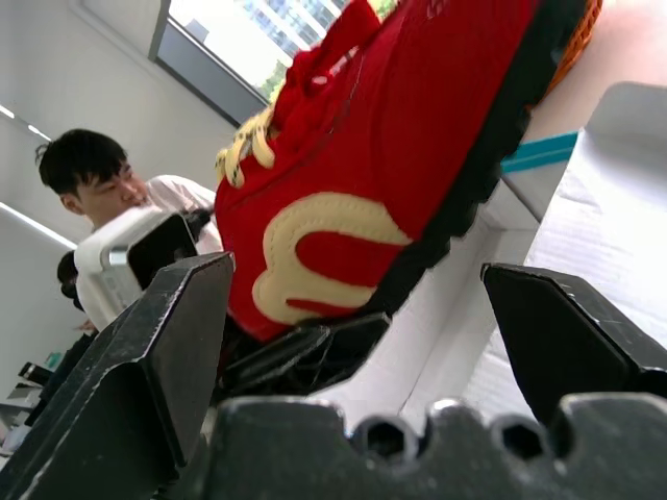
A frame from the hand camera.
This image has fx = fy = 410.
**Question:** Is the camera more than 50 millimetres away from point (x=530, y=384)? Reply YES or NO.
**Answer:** YES

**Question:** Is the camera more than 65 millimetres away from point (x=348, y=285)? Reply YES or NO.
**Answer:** YES

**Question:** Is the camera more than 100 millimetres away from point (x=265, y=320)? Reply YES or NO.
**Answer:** YES

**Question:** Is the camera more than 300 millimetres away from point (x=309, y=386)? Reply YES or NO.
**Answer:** NO

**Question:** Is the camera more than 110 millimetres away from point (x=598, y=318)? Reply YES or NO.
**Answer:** NO

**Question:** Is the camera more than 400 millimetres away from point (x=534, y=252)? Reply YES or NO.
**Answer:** NO

